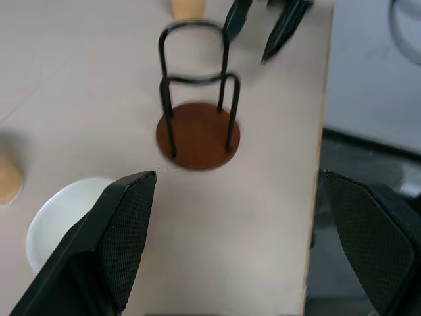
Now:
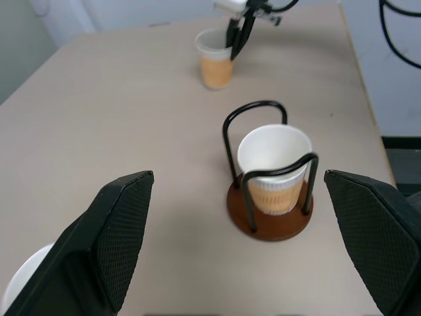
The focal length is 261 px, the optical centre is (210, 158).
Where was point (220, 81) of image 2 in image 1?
[188, 14]
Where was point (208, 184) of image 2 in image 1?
[146, 108]
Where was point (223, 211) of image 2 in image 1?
[153, 135]
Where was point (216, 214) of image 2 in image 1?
[145, 137]
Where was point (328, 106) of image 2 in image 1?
[286, 62]
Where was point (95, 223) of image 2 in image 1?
on the gripper
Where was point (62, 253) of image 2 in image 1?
on the gripper
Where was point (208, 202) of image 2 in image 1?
[141, 124]
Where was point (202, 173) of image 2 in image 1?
[143, 97]
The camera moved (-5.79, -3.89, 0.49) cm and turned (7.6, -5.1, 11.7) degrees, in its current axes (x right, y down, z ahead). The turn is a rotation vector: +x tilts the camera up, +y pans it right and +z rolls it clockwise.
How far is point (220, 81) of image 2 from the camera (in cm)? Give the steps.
In image 1: (188, 14)
Lens distortion: small
Corrected for the turn = (188, 14) rotated by (-7.6, 5.1, -11.7) degrees = (188, 62)
Parallax in x = 188 - 220 = -32 px
Pixels from centre = 188 - 210 = -22 px
Depth = (focal length * move right - pixels from centre * move ahead) / parallax = (261 * (-5.79) - (-22) * 0.49) / (-32) = (-1511.19 - (-10.78)) / (-32) = -1500.41 / (-32) = 46.9 cm
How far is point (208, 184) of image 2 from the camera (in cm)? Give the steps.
In image 1: (146, 108)
Lens distortion: small
Corrected for the turn = (146, 108) rotated by (-7.6, 5.1, -11.7) degrees = (166, 155)
Parallax in x = 166 - 208 = -42 px
Pixels from centre = 166 - 210 = -44 px
Depth = (focal length * move right - pixels from centre * move ahead) / parallax = (261 * (-5.79) - (-44) * 0.49) / (-42) = (-1511.19 - (-21.56)) / (-42) = -1489.63 / (-42) = 35.5 cm
